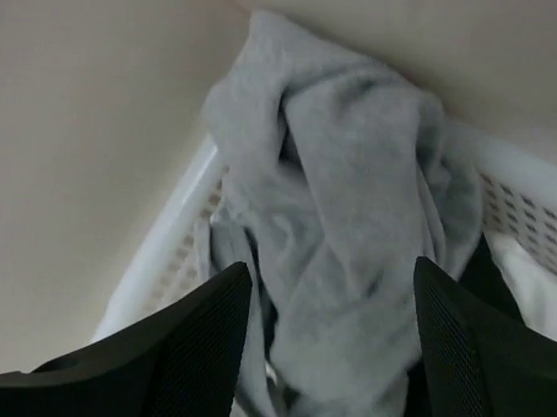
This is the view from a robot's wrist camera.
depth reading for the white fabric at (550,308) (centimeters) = 23.9
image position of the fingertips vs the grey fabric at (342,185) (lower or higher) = lower
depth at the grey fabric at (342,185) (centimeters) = 18.1
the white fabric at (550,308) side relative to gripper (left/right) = right
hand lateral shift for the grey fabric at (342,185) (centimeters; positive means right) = +0.4
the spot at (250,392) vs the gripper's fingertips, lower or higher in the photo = lower
